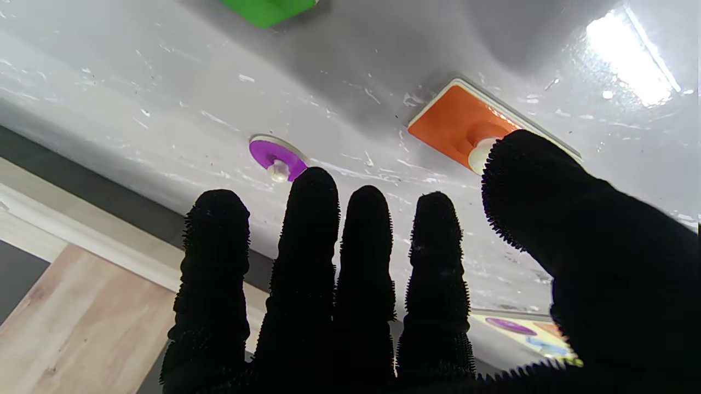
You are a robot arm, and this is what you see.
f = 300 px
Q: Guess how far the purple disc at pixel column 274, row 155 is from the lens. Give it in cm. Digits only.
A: 17.9
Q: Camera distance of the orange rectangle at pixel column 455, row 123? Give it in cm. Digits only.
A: 10.7
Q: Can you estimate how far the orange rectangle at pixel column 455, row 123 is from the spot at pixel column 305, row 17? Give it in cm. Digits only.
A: 6.1
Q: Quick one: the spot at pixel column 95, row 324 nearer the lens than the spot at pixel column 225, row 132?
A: No.
